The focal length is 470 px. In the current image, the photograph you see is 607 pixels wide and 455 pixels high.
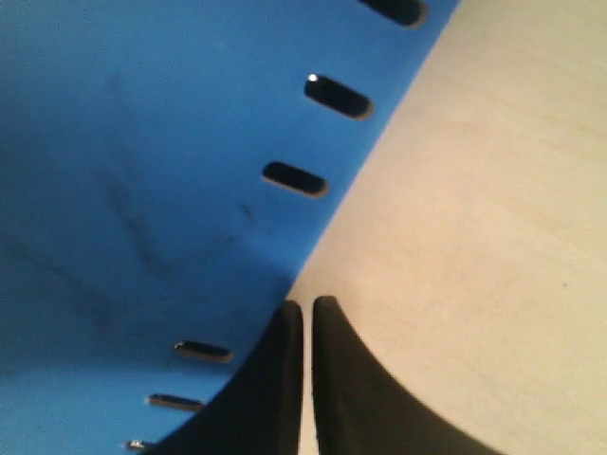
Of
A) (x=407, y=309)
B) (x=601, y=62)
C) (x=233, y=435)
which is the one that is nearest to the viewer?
(x=233, y=435)

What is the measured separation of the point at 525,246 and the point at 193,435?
8.5 cm

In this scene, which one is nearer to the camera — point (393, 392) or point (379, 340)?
point (393, 392)

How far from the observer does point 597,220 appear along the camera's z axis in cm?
10.5

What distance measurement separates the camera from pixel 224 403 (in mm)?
74

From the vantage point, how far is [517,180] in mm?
109

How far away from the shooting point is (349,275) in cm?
12.7

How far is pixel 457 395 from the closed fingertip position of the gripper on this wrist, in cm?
4.3

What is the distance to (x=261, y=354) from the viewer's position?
8.9 centimetres

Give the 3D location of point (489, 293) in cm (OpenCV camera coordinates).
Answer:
(4.6, 2.1, 11.6)

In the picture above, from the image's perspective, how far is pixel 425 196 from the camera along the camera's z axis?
0.116 meters

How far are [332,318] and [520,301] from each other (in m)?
0.048

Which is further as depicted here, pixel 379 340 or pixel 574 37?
pixel 379 340

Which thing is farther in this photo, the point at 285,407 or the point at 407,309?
the point at 407,309

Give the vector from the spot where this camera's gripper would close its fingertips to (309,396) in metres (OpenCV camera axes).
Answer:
(0.000, 0.008, -0.016)

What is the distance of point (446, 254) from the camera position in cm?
11.7

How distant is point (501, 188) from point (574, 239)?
0.020m

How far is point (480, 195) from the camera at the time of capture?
0.367 feet

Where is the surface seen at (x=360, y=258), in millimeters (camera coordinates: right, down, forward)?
(16, 13, 125)

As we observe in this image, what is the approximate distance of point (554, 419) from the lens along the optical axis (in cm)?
11.8

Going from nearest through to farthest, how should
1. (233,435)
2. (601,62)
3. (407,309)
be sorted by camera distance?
(233,435) < (601,62) < (407,309)

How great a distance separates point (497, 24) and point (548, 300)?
65 mm

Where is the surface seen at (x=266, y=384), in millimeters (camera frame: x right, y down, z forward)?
(-6, 30, 79)

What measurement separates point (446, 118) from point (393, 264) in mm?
39

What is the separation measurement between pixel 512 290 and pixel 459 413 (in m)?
0.038
